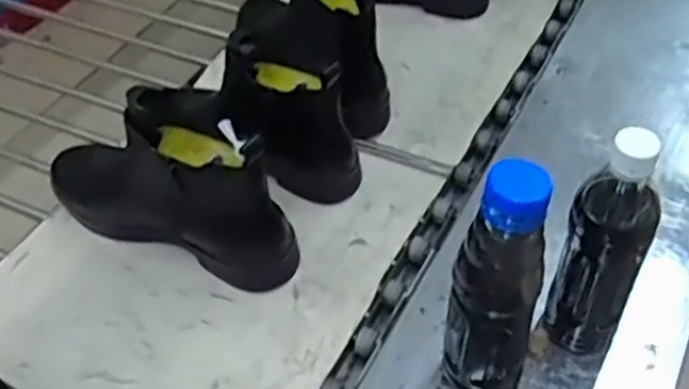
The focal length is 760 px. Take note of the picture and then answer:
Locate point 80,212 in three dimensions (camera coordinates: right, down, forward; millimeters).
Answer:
(-263, 18, 775)

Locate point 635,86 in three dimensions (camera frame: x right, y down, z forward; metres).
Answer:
(0.326, -0.121, 0.836)

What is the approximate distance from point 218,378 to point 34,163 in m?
0.37

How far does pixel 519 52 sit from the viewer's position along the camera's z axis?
934mm

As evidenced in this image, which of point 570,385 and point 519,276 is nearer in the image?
point 519,276

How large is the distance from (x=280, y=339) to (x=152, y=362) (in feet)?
0.36

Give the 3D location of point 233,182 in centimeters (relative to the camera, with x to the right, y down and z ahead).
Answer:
(-9.0, -0.9, 63.0)

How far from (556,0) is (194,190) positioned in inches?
24.04

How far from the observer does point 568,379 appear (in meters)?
0.60

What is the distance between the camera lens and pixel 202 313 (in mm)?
702

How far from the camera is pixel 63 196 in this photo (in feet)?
2.56

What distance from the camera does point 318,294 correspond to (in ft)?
2.32

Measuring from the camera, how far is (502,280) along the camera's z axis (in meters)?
0.49

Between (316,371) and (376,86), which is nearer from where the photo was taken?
(316,371)

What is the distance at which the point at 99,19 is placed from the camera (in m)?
1.08

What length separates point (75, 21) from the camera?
3.535 feet

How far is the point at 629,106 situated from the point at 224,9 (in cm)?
54.7

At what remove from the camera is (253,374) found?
654 mm

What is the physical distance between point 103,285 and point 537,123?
0.47 metres

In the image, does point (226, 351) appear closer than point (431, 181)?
Yes

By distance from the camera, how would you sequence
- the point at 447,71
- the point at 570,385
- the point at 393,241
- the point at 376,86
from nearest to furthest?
the point at 570,385, the point at 393,241, the point at 376,86, the point at 447,71

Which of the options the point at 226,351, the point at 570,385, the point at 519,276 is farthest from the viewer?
the point at 226,351

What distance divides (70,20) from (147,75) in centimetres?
19.0
